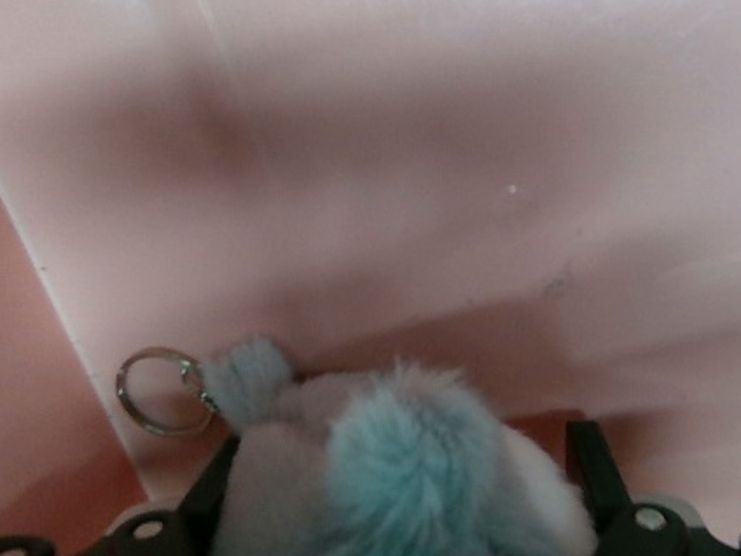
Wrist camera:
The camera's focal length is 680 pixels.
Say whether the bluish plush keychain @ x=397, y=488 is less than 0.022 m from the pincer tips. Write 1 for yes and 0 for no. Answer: 0
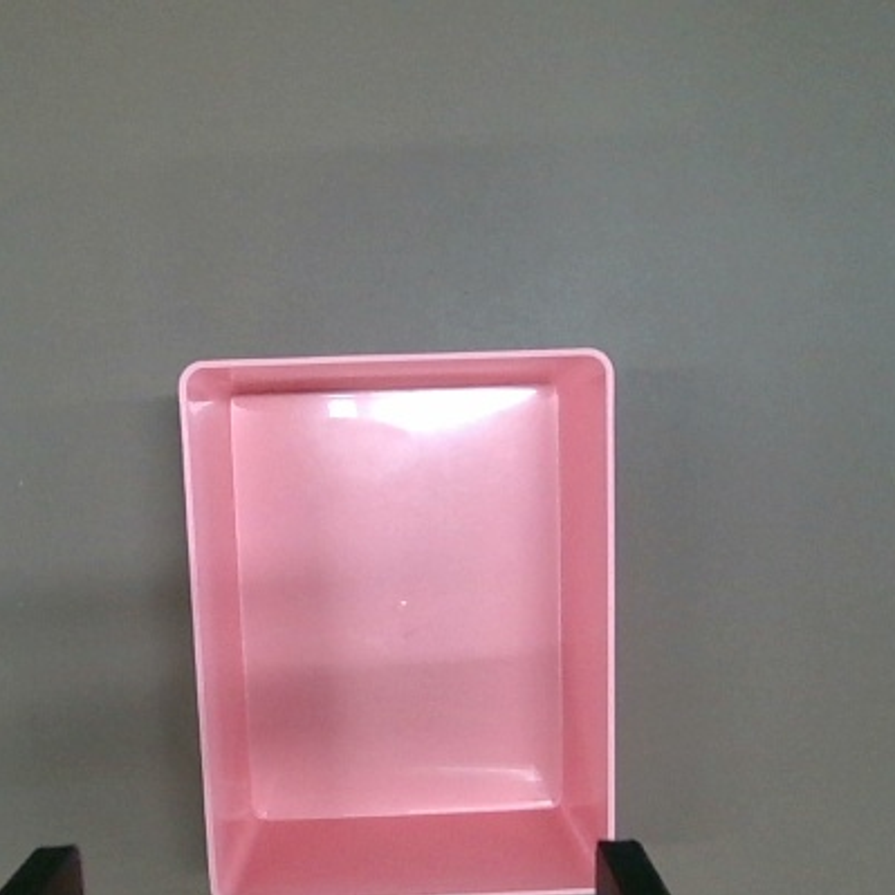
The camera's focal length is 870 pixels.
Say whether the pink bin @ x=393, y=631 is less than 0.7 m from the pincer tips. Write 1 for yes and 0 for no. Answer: 1
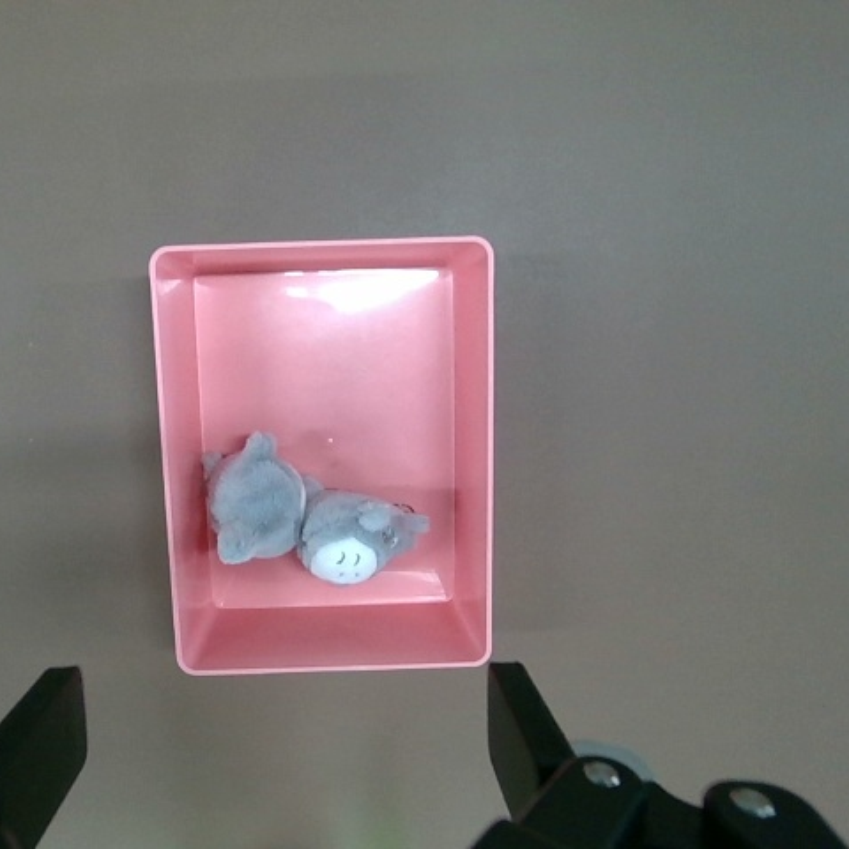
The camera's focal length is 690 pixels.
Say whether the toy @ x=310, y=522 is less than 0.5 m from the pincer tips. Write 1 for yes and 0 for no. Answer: 1
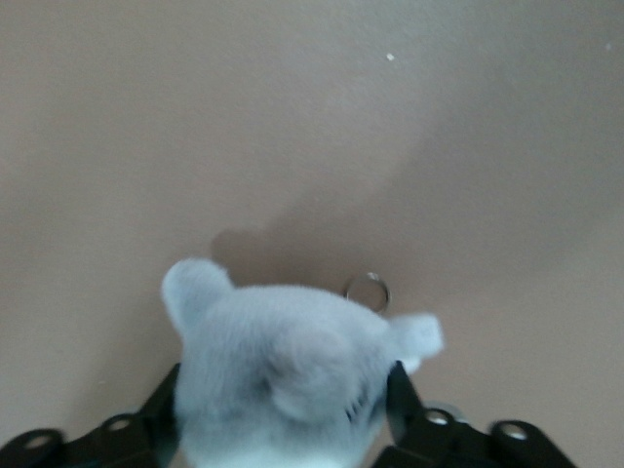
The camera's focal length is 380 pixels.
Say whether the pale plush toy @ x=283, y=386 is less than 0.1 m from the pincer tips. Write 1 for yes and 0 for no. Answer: 1
